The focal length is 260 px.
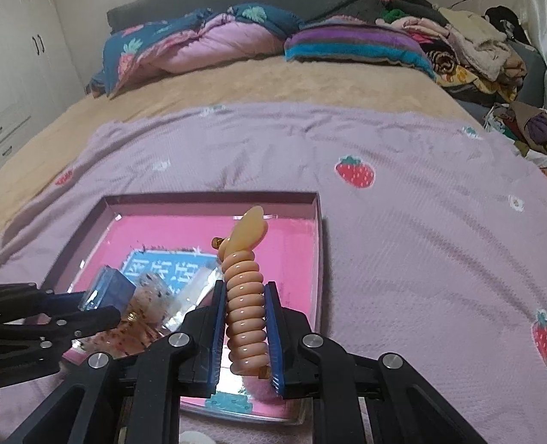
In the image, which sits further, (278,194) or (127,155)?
(127,155)

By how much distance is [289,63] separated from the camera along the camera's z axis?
89.7cm

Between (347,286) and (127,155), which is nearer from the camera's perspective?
(347,286)

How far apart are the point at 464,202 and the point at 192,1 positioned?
204.9cm

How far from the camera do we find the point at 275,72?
0.809m

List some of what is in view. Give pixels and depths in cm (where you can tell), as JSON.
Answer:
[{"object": "blue box", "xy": [107, 287], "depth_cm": 16.2}, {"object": "peach spiral hair tie", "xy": [242, 298]}, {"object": "lilac strawberry blanket", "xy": [419, 242], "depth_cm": 25.7}]

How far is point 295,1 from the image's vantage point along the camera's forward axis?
130.2 cm

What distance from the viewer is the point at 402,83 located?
0.679 m

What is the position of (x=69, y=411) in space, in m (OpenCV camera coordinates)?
(-0.050, 0.049, 0.038)

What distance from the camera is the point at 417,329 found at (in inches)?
7.61

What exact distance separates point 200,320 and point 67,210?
0.422 metres

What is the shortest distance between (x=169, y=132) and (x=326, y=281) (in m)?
0.439

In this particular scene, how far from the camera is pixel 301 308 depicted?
0.226 meters

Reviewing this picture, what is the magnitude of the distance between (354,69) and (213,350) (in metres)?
0.976

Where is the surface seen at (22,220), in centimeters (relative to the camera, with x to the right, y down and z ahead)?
(-47.5, -0.5, 32.9)

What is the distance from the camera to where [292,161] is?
1.259 ft

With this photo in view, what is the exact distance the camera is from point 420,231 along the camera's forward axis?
26.7 centimetres

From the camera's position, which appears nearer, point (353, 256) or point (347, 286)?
point (347, 286)
